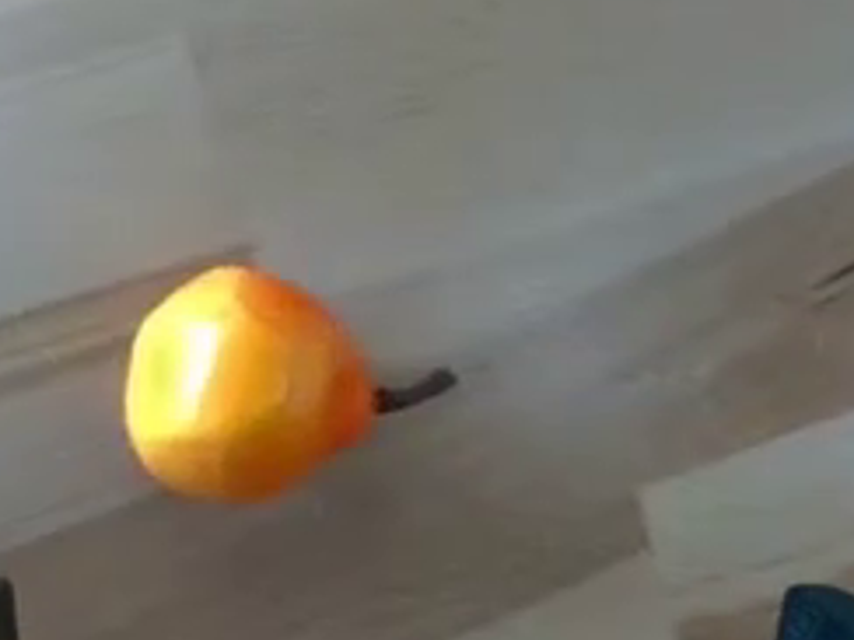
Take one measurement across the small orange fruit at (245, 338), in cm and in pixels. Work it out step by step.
Actual size ~ 3.1 cm
Edges: (203, 270), (324, 463)
Size in pixels = sqrt((324 - 203)**2 + (463 - 270)**2) = 228 px
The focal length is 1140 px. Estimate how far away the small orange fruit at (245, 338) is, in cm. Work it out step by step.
Depth = focal length * actual size / size in pixels = 1140 * 3.1 / 228 = 15.5 cm
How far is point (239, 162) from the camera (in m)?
0.17
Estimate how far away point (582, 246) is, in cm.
18.1
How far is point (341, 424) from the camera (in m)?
0.15
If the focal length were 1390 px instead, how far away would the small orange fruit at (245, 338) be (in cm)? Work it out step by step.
Depth = focal length * actual size / size in pixels = 1390 * 3.1 / 228 = 18.9 cm
